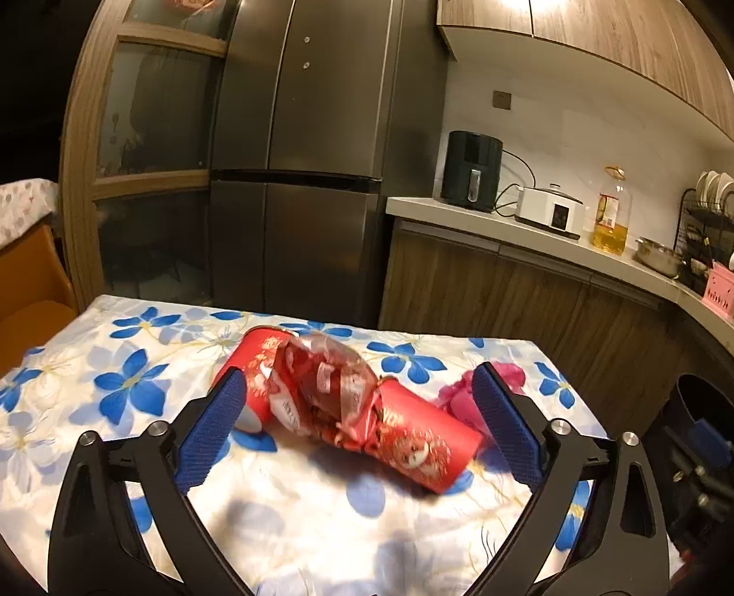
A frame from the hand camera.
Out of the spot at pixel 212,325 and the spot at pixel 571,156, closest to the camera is the spot at pixel 212,325.
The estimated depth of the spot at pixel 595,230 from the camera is 841 mm.
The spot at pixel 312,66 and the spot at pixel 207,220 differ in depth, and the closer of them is the spot at pixel 312,66.
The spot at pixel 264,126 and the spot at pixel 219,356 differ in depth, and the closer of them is the spot at pixel 219,356.
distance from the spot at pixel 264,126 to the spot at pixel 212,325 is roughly 714 mm
